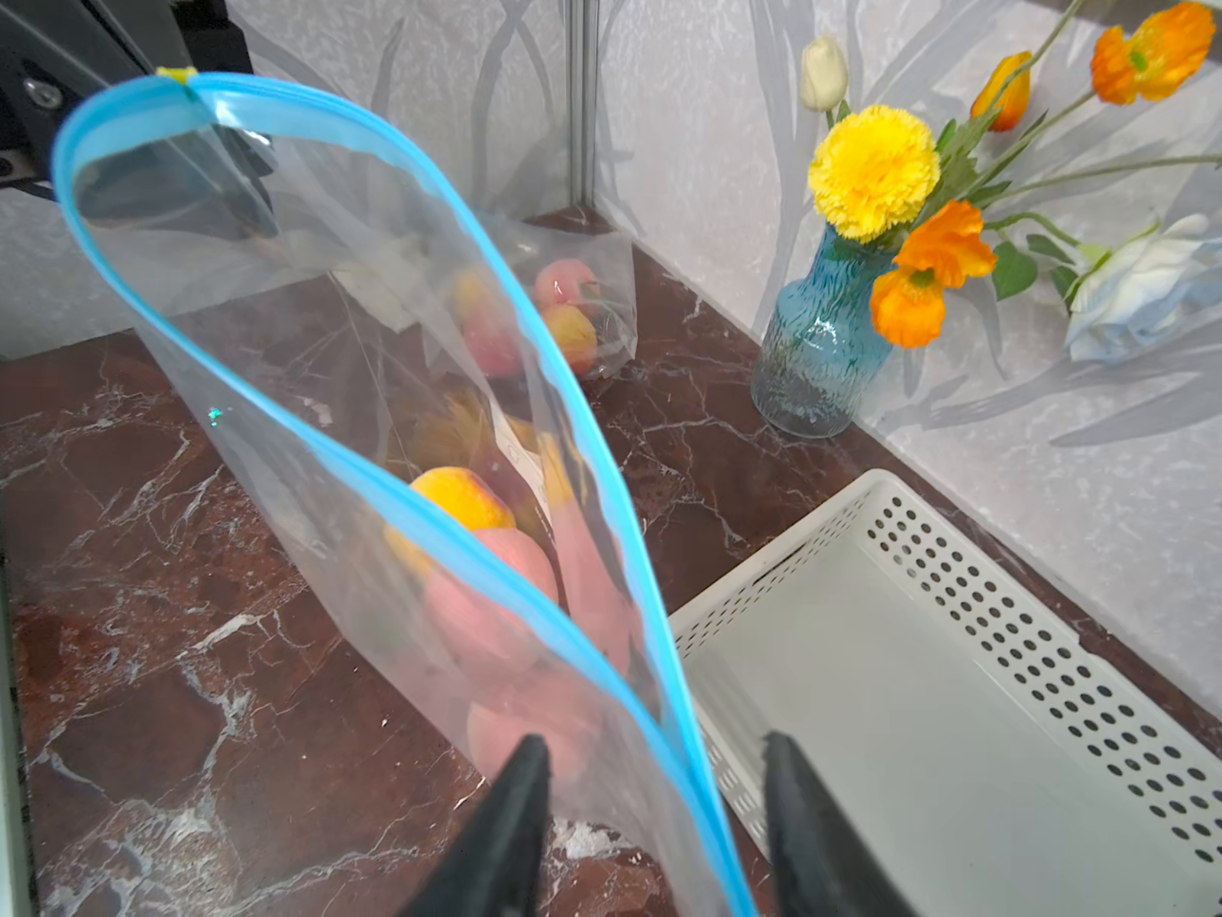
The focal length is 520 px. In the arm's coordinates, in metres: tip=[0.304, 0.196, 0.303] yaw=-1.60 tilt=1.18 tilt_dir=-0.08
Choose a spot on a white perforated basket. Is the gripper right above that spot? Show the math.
White perforated basket: pixel (1028, 794)
Going straight down, the gripper lands at: (598, 886)
Error right in the picture ≈ 0.306 m
Error up in the picture ≈ 0.053 m
Picture right, in the arm's axes = (cos(yaw), sin(yaw)) = (cos(-1.60), sin(-1.60)) = (-0.029, -1.000)
Picture up, in the arm's axes = (-sin(yaw), cos(yaw)) = (1.000, -0.029)
Move = error right × picture right + error up × picture up = 0.306 × (-0.029, -1.000) + 0.053 × (1.000, -0.029) = (0.044, -0.308) m
New position = tip + move = (0.304, 0.196) + (0.044, -0.308) = (0.348, -0.112) m
Length of the move = √(0.044² + (-0.308)²) = 0.311 m
Lined up (within 0.02 m)? 0.311 ≥ 0.02, so no
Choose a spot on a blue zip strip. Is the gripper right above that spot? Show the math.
Blue zip strip: pixel (147, 109)
Going straight down, the gripper lands at: (598, 886)
Error right in the picture ≈ -0.146 m
Error up in the picture ≈ 0.136 m
Picture right, in the arm's axes = (cos(yaw), sin(yaw)) = (cos(-1.60), sin(-1.60)) = (-0.029, -1.000)
Picture up, in the arm's axes = (-sin(yaw), cos(yaw)) = (1.000, -0.029)
Move = error right × picture right + error up × picture up = -0.146 × (-0.029, -1.000) + 0.136 × (1.000, -0.029) = (0.140, 0.142) m
New position = tip + move = (0.304, 0.196) + (0.140, 0.142) = (0.444, 0.338) m
Length of the move = √(0.140² + 0.142²) = 0.199 m
Lined up (within 0.02 m)? 0.199 ≥ 0.02, so no
